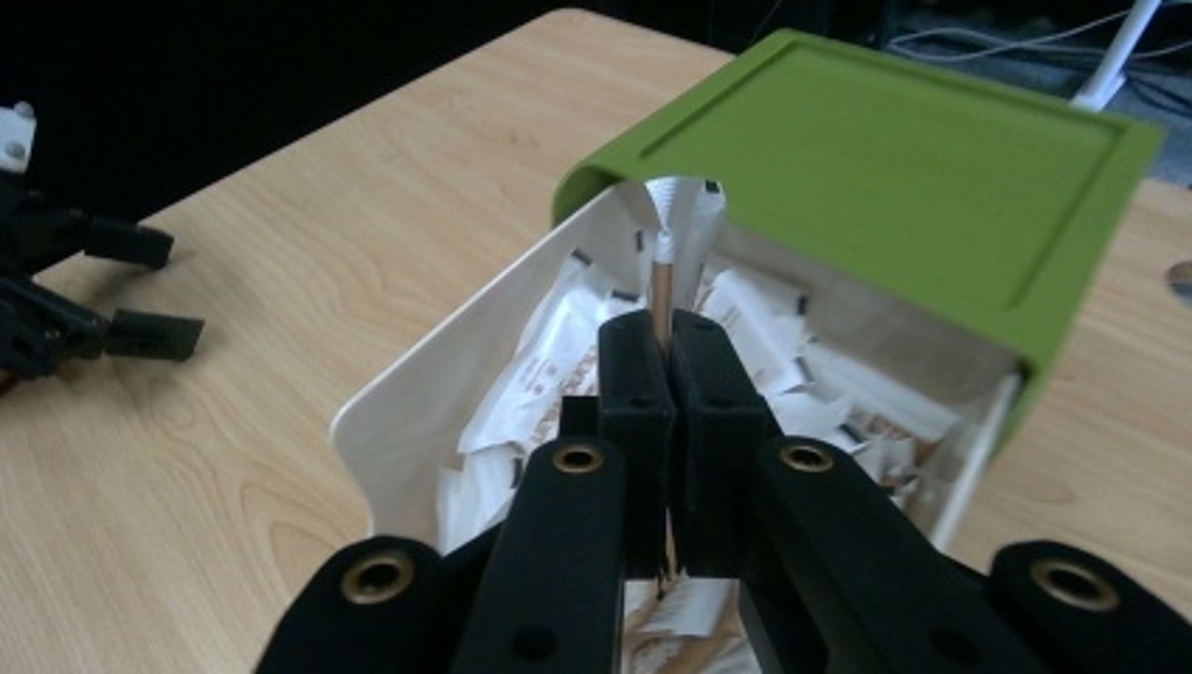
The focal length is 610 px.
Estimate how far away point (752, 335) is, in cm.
20.1
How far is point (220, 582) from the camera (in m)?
0.247
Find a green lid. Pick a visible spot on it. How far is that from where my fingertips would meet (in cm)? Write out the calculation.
Where the fingertips would meet: at (642, 383), depth ≈ 11.2 cm
Green lid: at (926, 175), depth ≈ 18.9 cm
Forward = object depth - fingertip depth = 18.9 - 11.2 = 7.7 cm
Right of the fingertips ≈ 9.5 cm
Down from the fingertips ≈ -5.9 cm
Distance = √(forward² + right² + down²) = √(7.7² + 9.5² + (-5.9)²) = 13.6 cm
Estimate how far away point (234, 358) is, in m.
0.325
